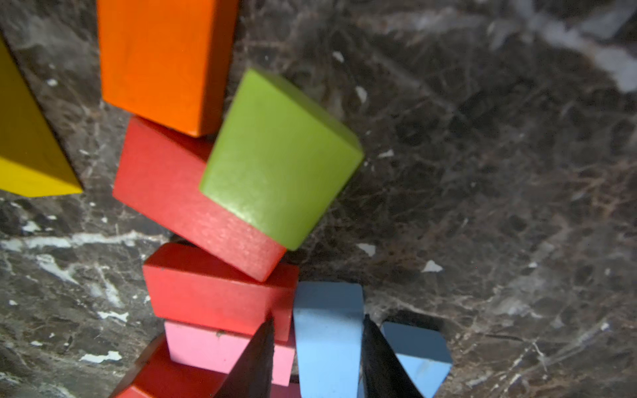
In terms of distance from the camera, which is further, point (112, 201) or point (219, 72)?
point (112, 201)

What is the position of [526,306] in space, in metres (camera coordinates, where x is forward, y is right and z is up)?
(0.098, 0.093, -0.042)

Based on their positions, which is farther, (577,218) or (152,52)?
(577,218)

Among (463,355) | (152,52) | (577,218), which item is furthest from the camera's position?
(463,355)

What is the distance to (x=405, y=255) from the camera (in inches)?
3.67

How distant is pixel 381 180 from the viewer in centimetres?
8.1

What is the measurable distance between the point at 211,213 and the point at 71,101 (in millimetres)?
64

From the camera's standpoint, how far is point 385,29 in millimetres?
64

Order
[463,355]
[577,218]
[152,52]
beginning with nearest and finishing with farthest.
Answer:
[152,52]
[577,218]
[463,355]

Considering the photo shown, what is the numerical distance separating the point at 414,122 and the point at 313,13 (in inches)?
1.69

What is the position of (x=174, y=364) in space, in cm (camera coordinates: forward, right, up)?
(11.2, -7.1, -7.5)

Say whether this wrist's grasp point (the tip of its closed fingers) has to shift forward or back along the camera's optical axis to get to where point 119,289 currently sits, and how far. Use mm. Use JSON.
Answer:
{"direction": "forward", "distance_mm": 21}

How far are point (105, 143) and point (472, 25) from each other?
128mm

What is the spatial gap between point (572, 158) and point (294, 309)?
109 millimetres

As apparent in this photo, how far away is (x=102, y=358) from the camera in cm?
14.3

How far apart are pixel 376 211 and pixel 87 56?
0.110 meters

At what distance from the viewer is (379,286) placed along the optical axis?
0.101m

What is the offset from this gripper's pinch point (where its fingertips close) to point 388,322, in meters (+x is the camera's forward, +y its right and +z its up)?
(0.013, 0.035, -0.003)

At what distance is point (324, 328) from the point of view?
9.3 centimetres

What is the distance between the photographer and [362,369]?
0.090 meters

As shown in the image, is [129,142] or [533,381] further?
[533,381]

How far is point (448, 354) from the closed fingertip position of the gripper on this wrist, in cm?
6.1

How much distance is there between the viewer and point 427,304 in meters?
0.102

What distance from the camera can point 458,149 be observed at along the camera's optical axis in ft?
0.245

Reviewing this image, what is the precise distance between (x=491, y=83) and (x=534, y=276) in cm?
7.6

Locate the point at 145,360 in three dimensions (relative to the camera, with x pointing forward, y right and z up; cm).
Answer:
(10.8, -8.3, -7.1)

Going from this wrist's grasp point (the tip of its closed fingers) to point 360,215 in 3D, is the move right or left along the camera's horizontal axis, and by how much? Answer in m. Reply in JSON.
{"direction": "right", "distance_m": 0.017}
